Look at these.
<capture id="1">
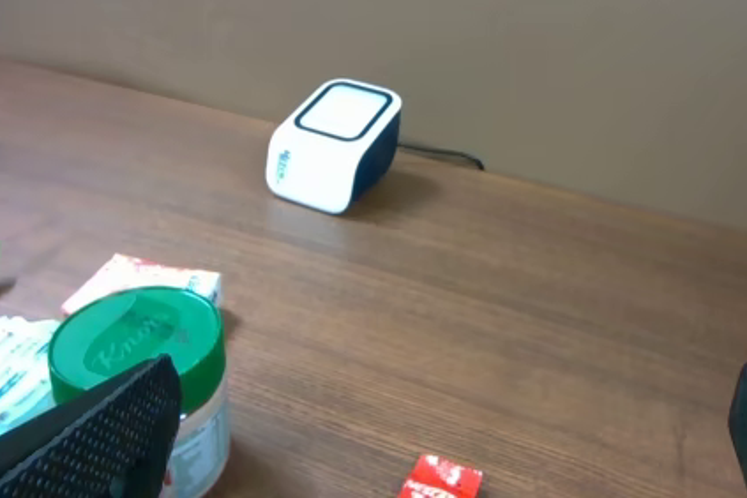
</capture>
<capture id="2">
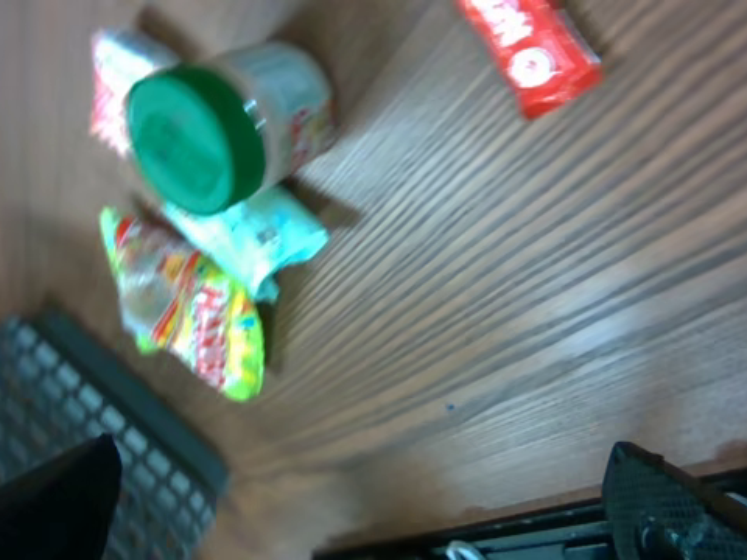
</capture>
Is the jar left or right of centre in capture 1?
left

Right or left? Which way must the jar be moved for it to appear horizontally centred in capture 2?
right

